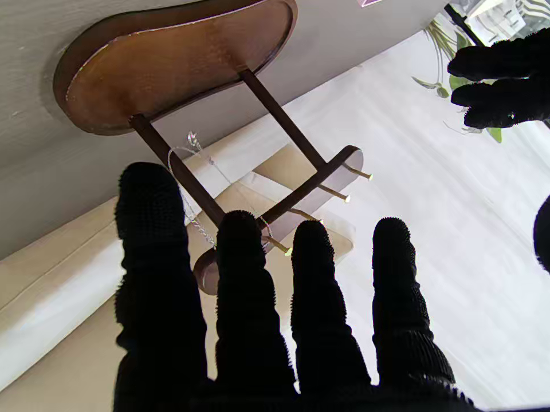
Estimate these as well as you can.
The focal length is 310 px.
Between the surface at x=345, y=269 and the surface at x=301, y=76, the distance is 347 mm.
From the viewpoint of this photo, the surface at x=63, y=253 is 427 mm away.
The image puts the surface at x=301, y=76 at a depth of 552 mm.
Looking at the surface at x=4, y=373 and the surface at x=356, y=20, the one further back is the surface at x=356, y=20.
The distance separating the surface at x=356, y=20 and the surface at x=63, y=253 is roughly 542 mm.
Of the surface at x=405, y=129 and the surface at x=345, y=269, the one farther from the camera is the surface at x=405, y=129.
The distance between the camera and the surface at x=200, y=238 comes out to 511 mm.
